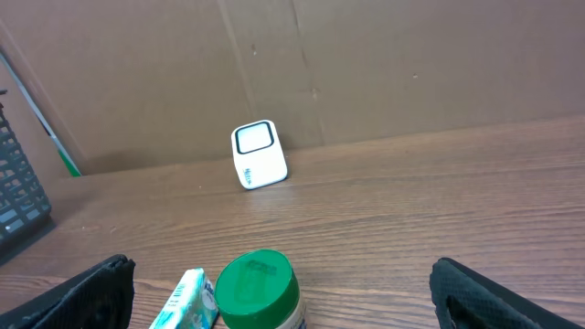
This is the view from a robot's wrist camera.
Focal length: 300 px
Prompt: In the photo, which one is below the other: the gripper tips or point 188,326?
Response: point 188,326

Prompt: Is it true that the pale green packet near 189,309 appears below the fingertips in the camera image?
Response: yes

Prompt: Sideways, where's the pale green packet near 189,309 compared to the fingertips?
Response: left by 9.5 cm

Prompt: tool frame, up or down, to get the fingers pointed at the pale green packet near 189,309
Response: down

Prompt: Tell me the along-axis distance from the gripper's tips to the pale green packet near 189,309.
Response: 12.1 cm

